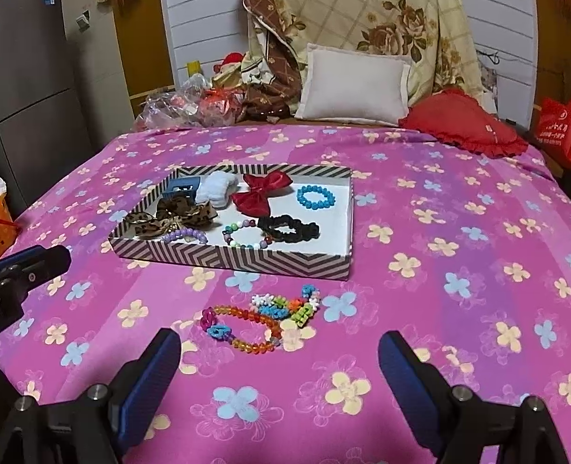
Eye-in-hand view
the spot at (125, 184) depth from viewpoint	600 millimeters
the spot at (399, 250) z distance from camera	344 millimeters
camera distance difference the spot at (345, 123) vs the spot at (366, 147)	320 millimeters
true distance the spot at (125, 184) to the spot at (72, 177)	304 millimeters
the spot at (72, 177) distance to camera	700 millimeters
closer to viewer the spot at (145, 295) vs the spot at (126, 188)	the spot at (145, 295)
